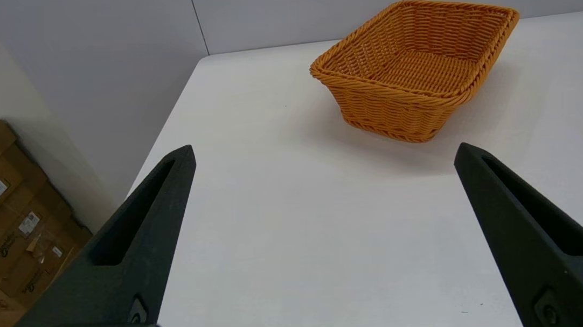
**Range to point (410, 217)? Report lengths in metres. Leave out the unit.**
0.36

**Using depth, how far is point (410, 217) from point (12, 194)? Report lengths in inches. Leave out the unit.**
37

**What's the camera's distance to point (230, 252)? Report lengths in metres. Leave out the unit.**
0.35

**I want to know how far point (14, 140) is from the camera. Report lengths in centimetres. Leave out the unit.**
86

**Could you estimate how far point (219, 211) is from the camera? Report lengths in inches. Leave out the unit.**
16

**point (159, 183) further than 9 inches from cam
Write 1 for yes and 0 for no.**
0

